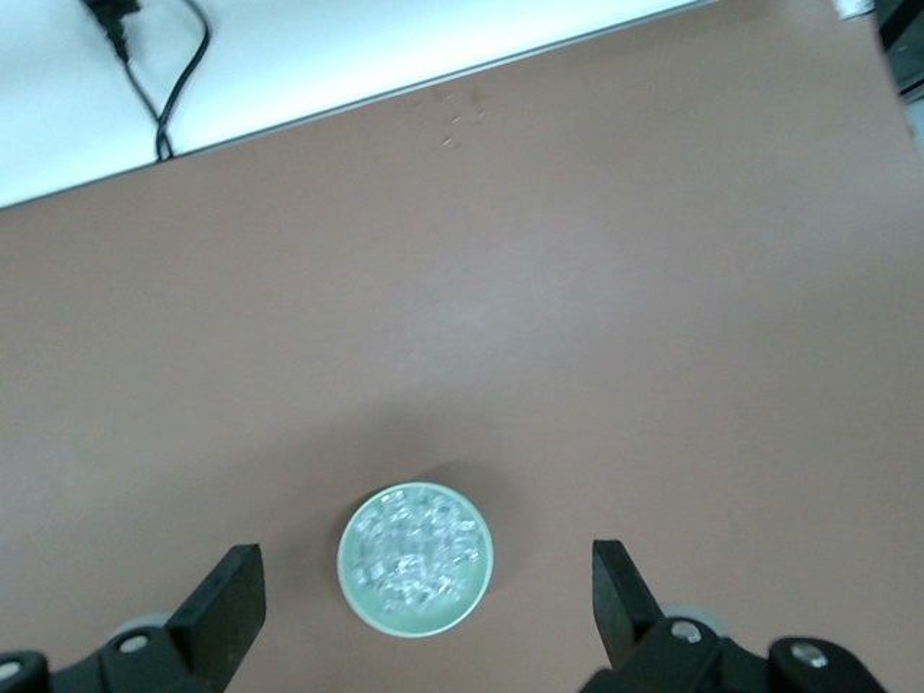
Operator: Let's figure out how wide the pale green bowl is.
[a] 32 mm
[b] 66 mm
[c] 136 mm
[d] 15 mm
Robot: c
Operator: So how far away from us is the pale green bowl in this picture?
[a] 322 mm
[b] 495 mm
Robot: b
